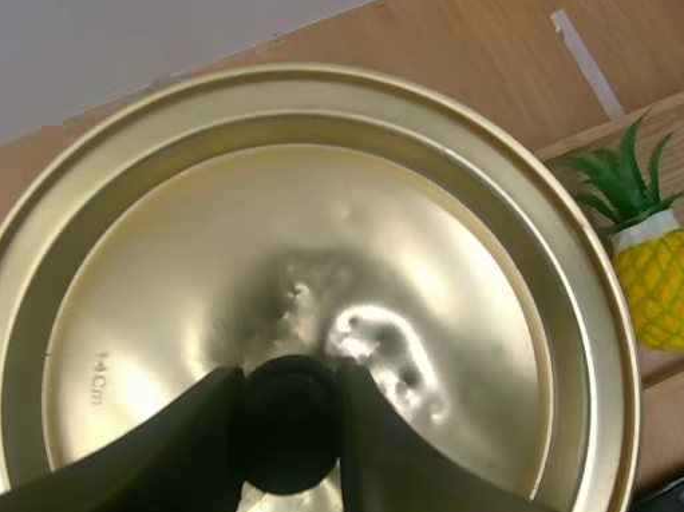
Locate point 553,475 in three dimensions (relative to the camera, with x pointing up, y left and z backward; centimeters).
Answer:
(-6.8, -6.5, -15.7)

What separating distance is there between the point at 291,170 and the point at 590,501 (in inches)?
5.41

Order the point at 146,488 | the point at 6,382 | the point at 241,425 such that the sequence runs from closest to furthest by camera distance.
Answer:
the point at 146,488 < the point at 241,425 < the point at 6,382

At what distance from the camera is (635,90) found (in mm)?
355

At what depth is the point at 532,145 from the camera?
345 millimetres

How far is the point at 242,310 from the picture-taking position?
0.16 metres

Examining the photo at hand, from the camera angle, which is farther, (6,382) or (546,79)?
(546,79)

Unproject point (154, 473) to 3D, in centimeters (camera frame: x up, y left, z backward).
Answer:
(-3.2, 2.7, -7.4)

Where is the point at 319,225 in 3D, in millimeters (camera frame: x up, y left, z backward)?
(10, 7, -166)

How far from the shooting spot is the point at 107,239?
0.17 m

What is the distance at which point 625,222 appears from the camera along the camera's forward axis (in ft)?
0.92

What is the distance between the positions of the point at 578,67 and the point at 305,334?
0.30 metres

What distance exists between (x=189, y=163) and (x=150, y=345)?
0.192ft

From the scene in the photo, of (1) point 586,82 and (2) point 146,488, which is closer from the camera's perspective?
(2) point 146,488

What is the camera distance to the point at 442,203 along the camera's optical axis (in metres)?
0.17

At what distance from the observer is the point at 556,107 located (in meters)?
0.35

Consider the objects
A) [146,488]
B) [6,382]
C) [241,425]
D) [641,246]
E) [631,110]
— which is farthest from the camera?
[631,110]

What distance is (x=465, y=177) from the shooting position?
16.1cm

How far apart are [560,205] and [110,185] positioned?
136 millimetres

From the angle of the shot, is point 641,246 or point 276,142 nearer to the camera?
point 276,142

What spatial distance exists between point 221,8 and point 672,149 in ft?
1.02

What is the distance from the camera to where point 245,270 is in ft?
0.54

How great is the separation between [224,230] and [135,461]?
0.10 metres
